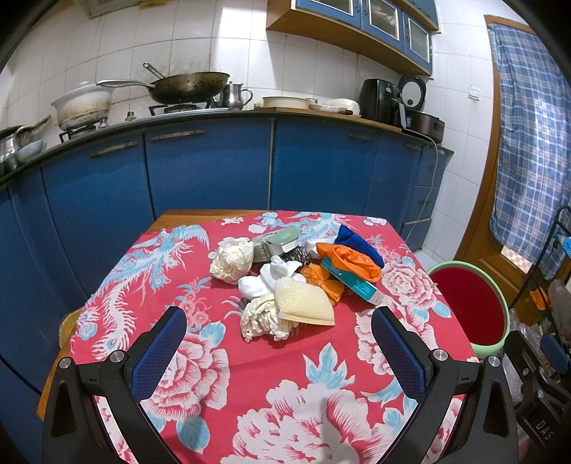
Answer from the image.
camera proximity the point at column 119, row 342 vs the point at column 335, row 413 = point at column 335, row 413
distance from the point at column 152, row 208 to the point at column 365, row 401 (inches) = 26.7
the point at column 365, row 401 vs the point at column 323, row 344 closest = point at column 365, row 401
